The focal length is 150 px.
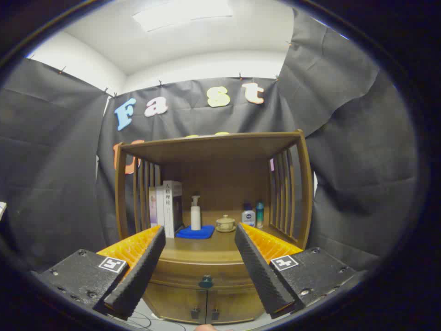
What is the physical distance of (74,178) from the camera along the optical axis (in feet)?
2.17

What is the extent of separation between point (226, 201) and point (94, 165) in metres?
1.09

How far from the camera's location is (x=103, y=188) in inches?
36.16

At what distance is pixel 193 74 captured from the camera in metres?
1.62

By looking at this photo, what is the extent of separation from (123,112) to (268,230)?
1.56 meters

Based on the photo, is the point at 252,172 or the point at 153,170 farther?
the point at 252,172

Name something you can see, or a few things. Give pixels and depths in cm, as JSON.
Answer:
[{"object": "slatted side rail", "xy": [284, 193], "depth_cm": 51.4}, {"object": "blue cloth", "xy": [195, 232], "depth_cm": 53.9}, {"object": "drawer", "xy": [200, 272], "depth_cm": 29.2}, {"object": "small lidded ceramic cup", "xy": [226, 223], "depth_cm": 58.6}, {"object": "countertop", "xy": [205, 251], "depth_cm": 39.5}, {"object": "white pump bottle", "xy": [196, 212], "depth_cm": 62.3}]

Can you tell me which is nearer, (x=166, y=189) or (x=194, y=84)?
(x=166, y=189)

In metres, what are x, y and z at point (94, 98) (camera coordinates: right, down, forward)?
(-1.179, -0.774, 0.881)

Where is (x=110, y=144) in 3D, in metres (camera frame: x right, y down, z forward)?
(-0.921, -0.214, 0.994)

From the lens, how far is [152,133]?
106.4 cm

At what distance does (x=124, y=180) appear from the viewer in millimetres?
386

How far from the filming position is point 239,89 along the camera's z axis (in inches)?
47.14

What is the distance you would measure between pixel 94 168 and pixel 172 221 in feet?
3.10

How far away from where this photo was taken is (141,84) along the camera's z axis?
5.503 ft

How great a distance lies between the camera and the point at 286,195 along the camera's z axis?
473 mm

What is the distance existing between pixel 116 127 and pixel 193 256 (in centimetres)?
134.1

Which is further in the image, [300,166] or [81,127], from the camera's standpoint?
[81,127]
